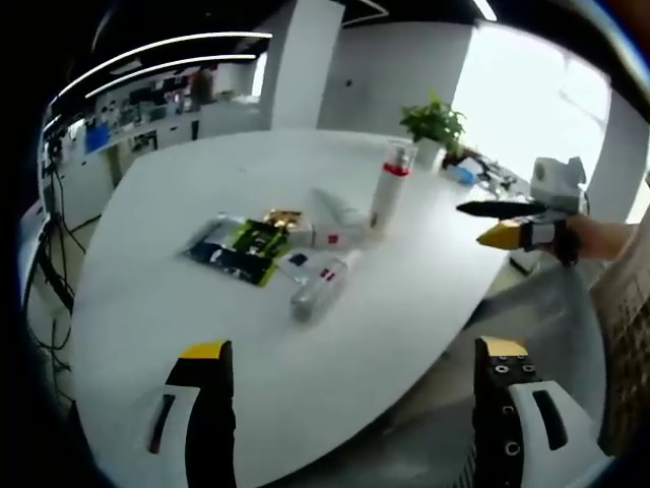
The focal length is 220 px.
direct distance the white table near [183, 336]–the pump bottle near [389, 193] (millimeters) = 345
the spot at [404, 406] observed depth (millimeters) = 170
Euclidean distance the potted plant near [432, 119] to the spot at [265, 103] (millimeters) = 2372
